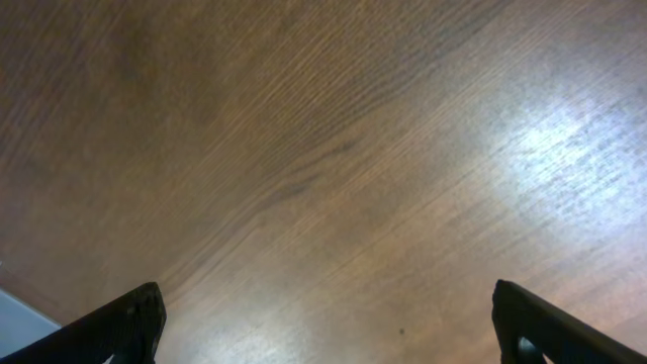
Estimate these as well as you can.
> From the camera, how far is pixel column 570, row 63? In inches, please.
8.3 in
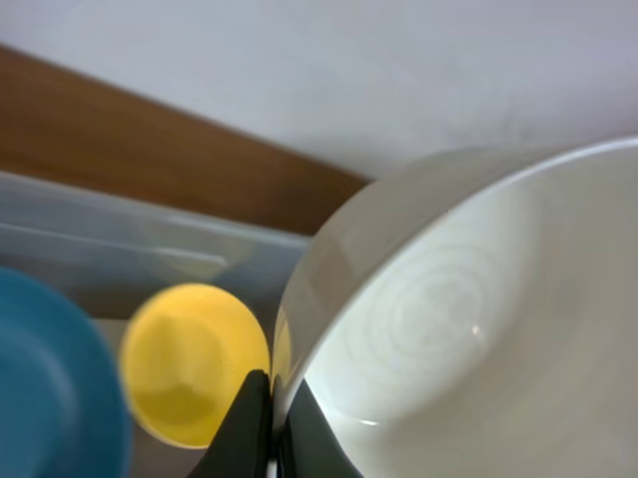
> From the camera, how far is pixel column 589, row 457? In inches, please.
5.7 in
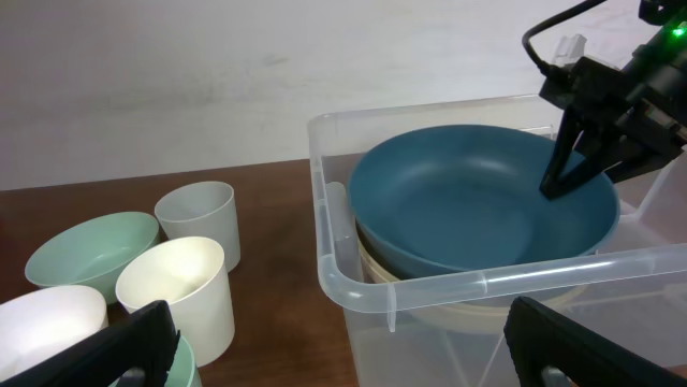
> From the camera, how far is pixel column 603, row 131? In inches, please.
10.1 in
